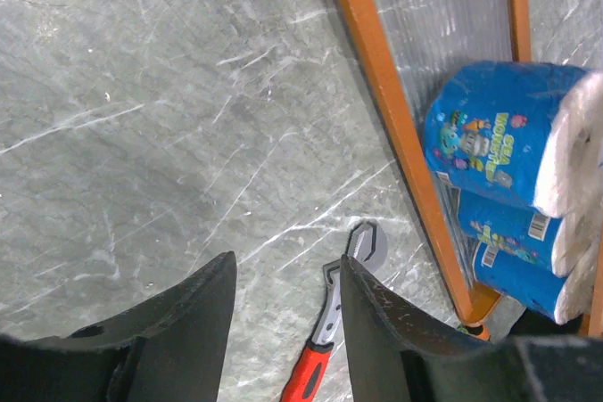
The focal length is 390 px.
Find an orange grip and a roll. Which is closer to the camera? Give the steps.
Orange grip: at (302, 385), depth ≈ 36.5 cm
Roll: at (517, 120), depth ≈ 27.0 cm
Depths: 27.0 < 36.5
Closer: roll
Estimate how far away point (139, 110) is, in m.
0.207
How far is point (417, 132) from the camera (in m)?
0.345
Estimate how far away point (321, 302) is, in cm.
35.8
